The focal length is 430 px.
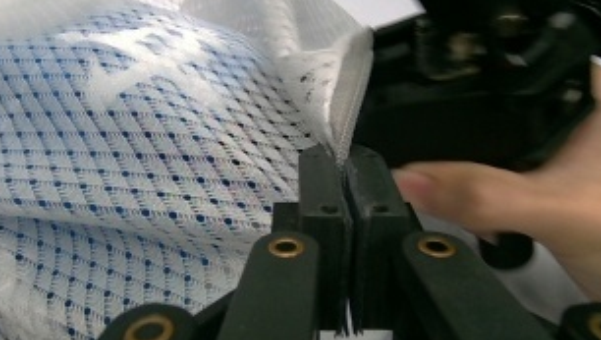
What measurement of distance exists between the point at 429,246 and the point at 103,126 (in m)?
0.11

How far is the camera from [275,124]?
0.495ft

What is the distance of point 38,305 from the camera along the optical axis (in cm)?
13.7

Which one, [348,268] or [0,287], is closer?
[348,268]

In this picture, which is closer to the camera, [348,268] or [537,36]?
[348,268]

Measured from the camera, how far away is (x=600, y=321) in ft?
0.19

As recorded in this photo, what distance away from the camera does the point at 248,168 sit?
0.444 feet

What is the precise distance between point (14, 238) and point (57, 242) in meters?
0.02

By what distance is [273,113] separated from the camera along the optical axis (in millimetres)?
155

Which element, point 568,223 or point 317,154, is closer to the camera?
point 317,154

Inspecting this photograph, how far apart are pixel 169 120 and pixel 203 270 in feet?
0.16

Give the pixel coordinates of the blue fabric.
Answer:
[103, 116]

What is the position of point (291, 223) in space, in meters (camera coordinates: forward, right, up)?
(0.089, -0.002, -0.011)

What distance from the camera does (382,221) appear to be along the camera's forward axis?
0.08 m

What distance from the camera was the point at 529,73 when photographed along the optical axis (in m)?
0.13

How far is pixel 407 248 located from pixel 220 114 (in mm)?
91

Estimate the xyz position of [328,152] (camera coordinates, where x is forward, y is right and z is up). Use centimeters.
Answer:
(12.1, 0.8, 0.5)

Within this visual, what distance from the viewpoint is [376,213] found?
8.0 cm
